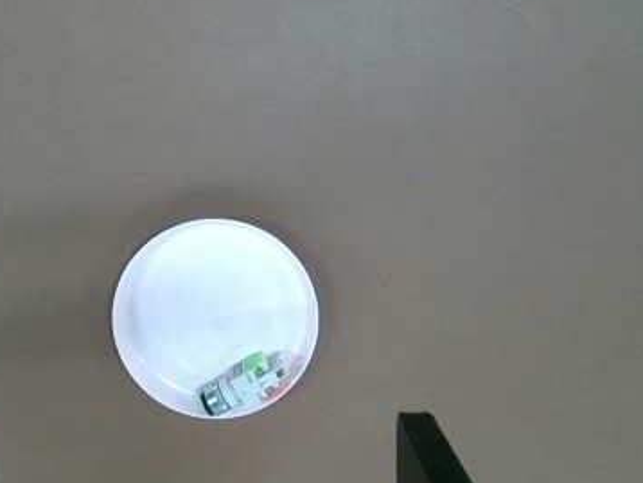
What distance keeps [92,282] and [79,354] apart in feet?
0.23

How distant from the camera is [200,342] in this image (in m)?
0.64

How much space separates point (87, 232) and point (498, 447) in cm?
43.2

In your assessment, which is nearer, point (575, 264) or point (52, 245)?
point (52, 245)

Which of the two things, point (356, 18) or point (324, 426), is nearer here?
point (356, 18)

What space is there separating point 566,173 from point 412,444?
0.55 m

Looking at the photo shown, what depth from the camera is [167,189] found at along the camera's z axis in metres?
0.61

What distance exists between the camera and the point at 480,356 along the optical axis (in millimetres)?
674

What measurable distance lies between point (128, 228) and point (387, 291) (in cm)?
24.2

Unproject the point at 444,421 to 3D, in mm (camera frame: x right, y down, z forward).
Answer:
(112, 166, 683)

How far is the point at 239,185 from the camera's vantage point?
619mm

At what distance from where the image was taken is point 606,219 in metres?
0.66

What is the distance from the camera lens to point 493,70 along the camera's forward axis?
2.038 ft

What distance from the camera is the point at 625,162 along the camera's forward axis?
2.133ft

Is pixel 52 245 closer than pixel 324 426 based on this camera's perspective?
Yes

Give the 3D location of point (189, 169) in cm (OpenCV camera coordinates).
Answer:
(-11.8, -6.4, 61.1)

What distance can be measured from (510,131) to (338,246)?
0.603 feet

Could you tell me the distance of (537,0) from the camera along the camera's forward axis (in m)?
0.61

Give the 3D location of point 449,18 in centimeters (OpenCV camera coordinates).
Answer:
(11.2, -19.5, 60.8)

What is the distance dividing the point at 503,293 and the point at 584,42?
0.23 meters

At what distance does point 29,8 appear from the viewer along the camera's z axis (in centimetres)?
56.7
